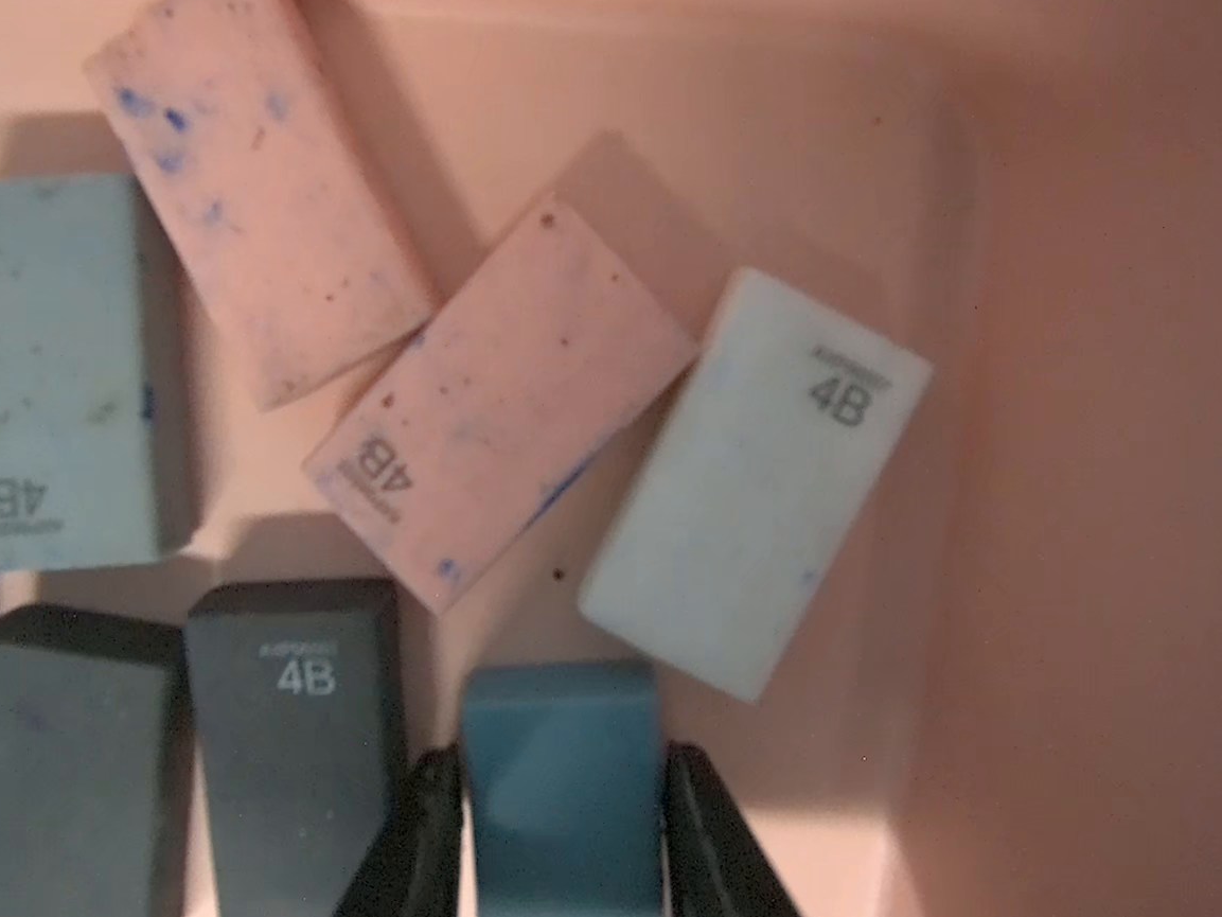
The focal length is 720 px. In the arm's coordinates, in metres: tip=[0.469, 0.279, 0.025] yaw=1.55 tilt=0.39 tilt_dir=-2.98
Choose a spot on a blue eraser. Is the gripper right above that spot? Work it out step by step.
Blue eraser: pixel (563, 858)
Going straight down, the gripper lands at: (546, 775)
Offset right in the picture ≈ 0.003 m
Offset up in the picture ≈ -0.004 m
Picture right, in the arm's axes = (cos(yaw), sin(yaw)) = (cos(1.55), sin(1.55)) = (0.021, 1.000)
Picture up, in the arm's axes = (-sin(yaw), cos(yaw)) = (-1.000, 0.021)
Move = offset right × picture right + offset up × picture up = 0.003 × (0.021, 1.000) + (-0.004) × (-1.000, 0.021) = (0.004, 0.003) m
New position = tip + move = (0.469, 0.279) + (0.004, 0.003) = (0.473, 0.282) m
Distance to move = √(0.004² + 0.003²) = 0.005 m
Lined up (within 0.02 m)? 0.005 < 0.02, so yes
